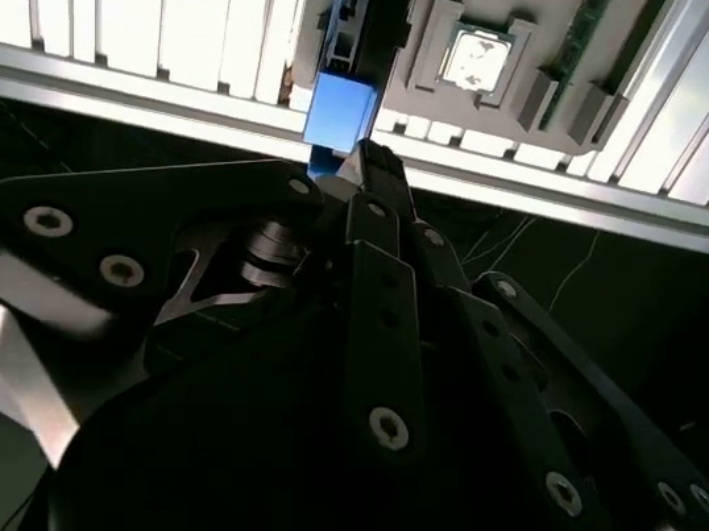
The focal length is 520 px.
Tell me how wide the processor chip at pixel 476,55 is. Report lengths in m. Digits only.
0.036

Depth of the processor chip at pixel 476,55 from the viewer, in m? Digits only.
0.308

